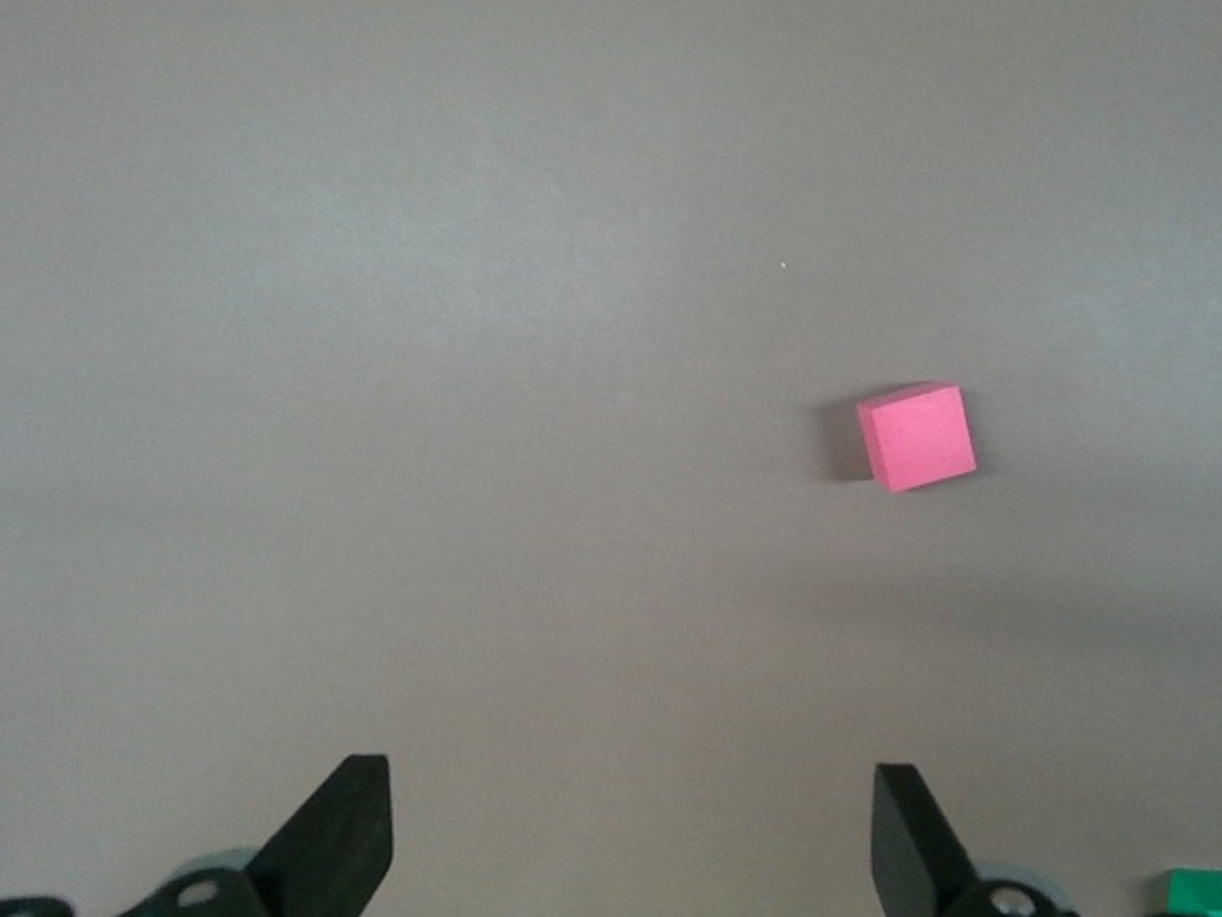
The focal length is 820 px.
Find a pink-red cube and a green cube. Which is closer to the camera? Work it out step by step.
Pink-red cube: at (915, 426), depth ≈ 54.9 cm
Green cube: at (1220, 896), depth ≈ 63.3 cm
Compare the depths: 54.9 < 63.3
Closer: pink-red cube
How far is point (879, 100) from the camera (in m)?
0.566
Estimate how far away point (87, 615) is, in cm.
66.8
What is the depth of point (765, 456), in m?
0.617
